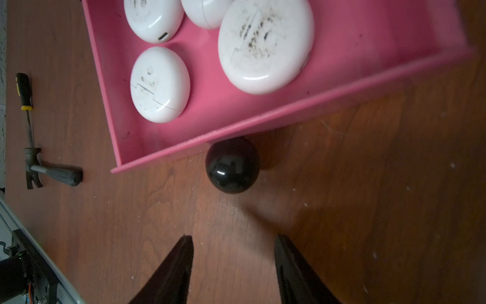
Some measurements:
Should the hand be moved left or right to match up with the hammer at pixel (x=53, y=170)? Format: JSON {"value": "left"}
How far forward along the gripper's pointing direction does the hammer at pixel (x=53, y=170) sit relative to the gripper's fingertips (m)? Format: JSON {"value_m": 0.14}
